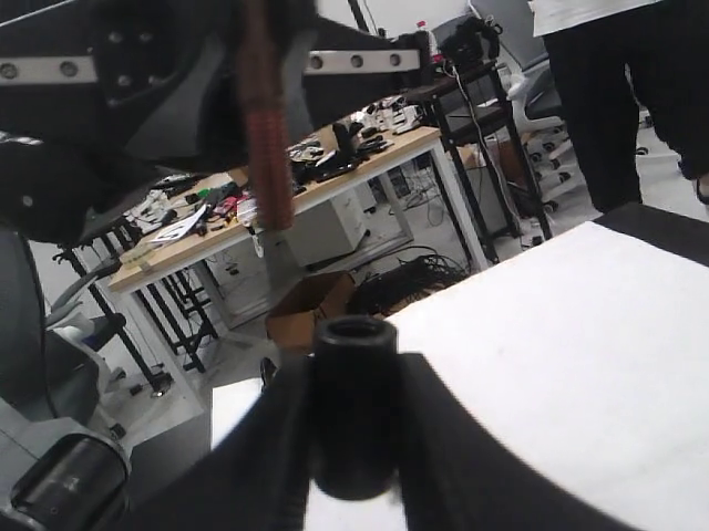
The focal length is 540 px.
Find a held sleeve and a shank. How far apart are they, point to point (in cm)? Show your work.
Held sleeve: at (355, 419), depth ≈ 10.4 cm
Shank: at (266, 133), depth ≈ 12.4 cm
Offset in the image plane ≈ 6.2 cm
Depth offset = 12.4 - 10.4 = 2.0 cm
Straight-line distance = √(offset in the image plane² + depth offset²) = √(6.2² + 2.0²) = 6.5 cm
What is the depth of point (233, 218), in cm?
189.5
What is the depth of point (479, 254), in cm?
204.3
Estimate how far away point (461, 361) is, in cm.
62.3
